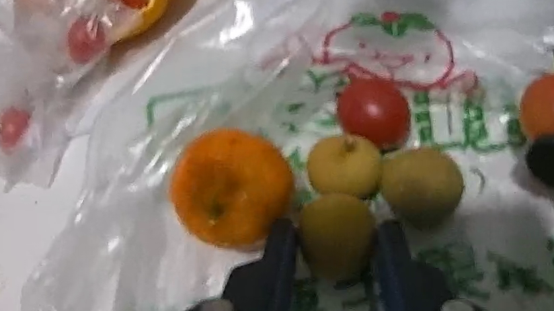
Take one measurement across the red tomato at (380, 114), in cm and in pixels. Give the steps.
Actual span ≈ 2.6 cm
Edge pixels: (337, 114), (409, 114)
Span in the image = 409 - 337 = 72 px
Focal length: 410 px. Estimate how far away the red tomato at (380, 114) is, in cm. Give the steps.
Depth = focal length · actual span / span in the image = 410 · 2.6 / 72 = 14.8 cm
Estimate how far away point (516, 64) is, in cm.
14.3
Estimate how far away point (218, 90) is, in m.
0.144
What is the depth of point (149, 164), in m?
0.138
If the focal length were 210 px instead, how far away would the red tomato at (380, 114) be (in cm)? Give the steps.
Depth = focal length · actual span / span in the image = 210 · 2.6 / 72 = 7.6 cm
